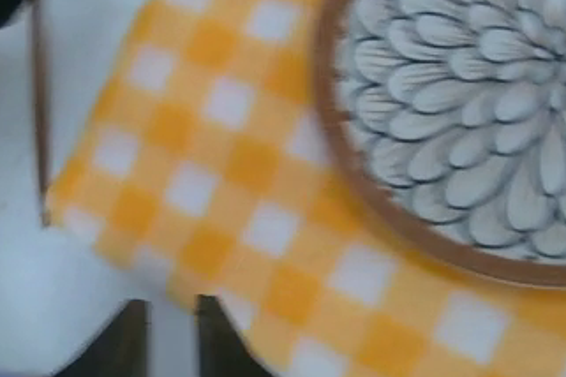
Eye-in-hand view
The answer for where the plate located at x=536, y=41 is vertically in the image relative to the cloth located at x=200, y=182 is up.
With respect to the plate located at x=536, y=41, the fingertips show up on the left side of the frame.
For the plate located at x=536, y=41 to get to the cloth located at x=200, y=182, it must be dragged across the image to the left.
